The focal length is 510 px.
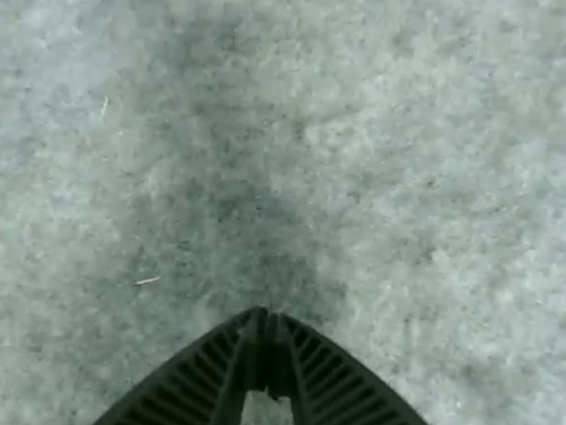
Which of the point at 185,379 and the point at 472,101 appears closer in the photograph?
the point at 185,379

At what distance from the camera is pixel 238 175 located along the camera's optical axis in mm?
153

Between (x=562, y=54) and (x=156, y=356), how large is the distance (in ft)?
0.475

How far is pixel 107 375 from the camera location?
145 millimetres

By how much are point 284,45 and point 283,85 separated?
0.044ft

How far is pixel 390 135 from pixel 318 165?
23mm

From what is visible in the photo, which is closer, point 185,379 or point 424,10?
point 185,379

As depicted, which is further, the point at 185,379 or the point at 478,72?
the point at 478,72

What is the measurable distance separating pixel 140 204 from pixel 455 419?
0.107 metres

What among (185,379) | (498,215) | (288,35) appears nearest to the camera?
(185,379)

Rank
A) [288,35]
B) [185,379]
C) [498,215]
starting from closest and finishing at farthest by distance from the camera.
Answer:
[185,379], [498,215], [288,35]

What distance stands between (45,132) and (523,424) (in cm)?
16.3

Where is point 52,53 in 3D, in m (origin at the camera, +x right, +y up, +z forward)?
(-0.076, 0.052, 0.174)

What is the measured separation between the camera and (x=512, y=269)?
0.441ft

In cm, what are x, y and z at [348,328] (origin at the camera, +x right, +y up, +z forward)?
(1.8, -3.2, 13.8)

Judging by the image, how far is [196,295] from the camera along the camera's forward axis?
0.146 meters

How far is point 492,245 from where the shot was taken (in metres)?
0.137

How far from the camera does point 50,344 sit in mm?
149

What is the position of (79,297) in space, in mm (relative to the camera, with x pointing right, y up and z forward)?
(-59, -25, 151)

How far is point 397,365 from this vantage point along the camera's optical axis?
133 millimetres

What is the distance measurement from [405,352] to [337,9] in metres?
0.105

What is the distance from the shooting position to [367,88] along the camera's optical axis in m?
0.153

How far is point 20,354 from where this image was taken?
0.150m
